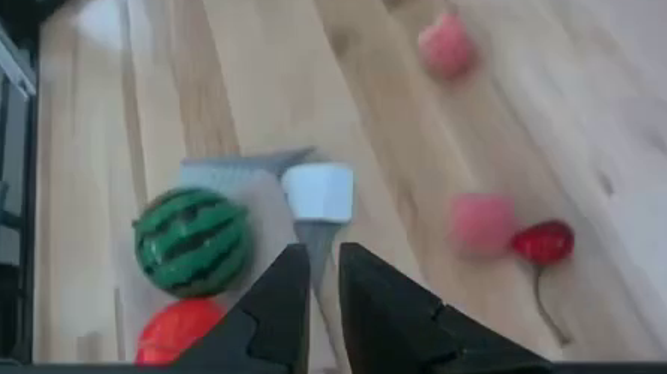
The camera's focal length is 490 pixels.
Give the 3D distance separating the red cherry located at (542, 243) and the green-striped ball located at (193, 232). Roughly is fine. My estimate is 6 inches.
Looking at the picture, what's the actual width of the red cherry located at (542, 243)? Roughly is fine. I'd say 1 inch.
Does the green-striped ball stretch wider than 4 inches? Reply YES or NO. NO
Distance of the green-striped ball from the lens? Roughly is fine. Close to 9 inches.
